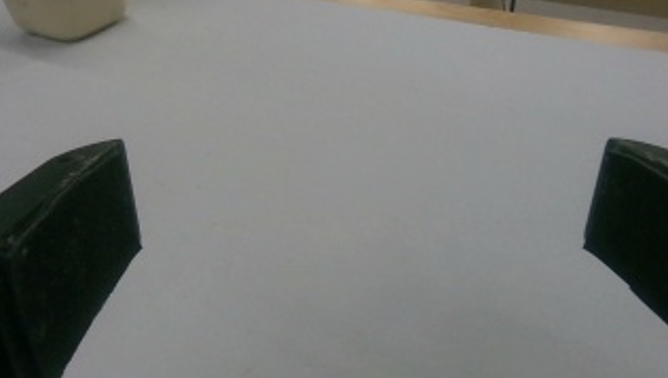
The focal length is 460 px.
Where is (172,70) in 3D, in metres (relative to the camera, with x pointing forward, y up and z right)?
(0.358, 0.094, -0.128)

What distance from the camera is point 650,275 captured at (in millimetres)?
81

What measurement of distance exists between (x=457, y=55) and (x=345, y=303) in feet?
0.817

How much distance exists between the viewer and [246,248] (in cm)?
22.0

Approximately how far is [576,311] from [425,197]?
0.086 meters

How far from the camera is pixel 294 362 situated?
0.176m

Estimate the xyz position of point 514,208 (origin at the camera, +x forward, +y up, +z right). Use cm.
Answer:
(23.5, -1.0, 9.2)

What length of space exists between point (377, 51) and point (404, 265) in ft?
0.733

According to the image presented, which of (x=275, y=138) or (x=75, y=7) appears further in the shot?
(x=75, y=7)

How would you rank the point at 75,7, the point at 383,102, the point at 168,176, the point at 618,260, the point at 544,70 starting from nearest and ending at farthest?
1. the point at 618,260
2. the point at 168,176
3. the point at 383,102
4. the point at 544,70
5. the point at 75,7

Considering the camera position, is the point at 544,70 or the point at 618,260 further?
the point at 544,70

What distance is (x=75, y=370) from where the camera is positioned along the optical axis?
0.578 ft

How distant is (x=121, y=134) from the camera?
0.294 m

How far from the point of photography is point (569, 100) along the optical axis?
311 mm

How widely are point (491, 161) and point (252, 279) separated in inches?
5.91

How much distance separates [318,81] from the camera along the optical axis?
0.340m

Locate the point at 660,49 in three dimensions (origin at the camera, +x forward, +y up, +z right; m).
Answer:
(0.410, 0.126, 0.295)

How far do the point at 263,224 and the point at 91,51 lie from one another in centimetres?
26.9

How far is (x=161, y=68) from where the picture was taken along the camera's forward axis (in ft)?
1.189

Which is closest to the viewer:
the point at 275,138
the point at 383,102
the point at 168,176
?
the point at 168,176

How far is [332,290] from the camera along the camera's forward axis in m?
0.200

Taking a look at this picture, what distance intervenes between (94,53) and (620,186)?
0.411 metres

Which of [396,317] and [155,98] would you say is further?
[155,98]
